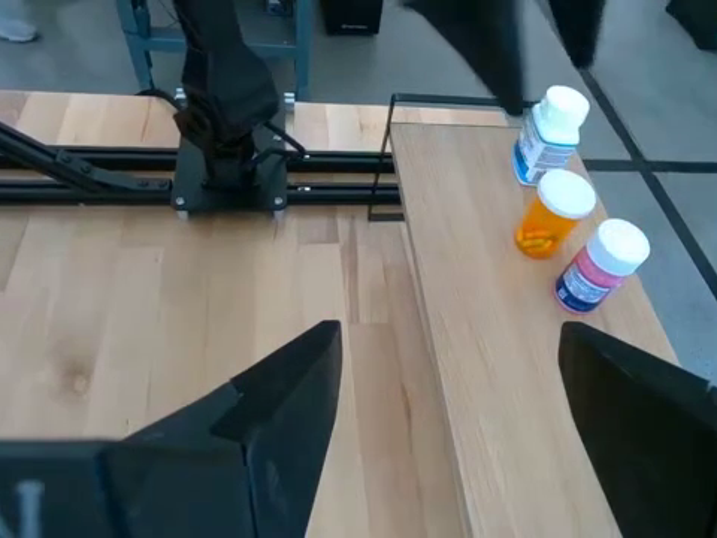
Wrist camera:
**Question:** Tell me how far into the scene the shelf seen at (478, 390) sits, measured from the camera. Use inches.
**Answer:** Looks like 12.8 inches.

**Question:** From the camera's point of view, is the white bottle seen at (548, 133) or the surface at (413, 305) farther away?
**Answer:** My answer is the surface at (413, 305).

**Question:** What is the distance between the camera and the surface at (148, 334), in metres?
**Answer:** 0.487 metres from the camera.

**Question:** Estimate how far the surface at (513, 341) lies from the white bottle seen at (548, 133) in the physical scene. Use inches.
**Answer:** Close to 7.5 inches.

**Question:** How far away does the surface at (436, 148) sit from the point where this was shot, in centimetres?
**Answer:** It's 46.1 centimetres away.

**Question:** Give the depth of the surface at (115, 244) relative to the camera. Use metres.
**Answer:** 0.540 metres from the camera.

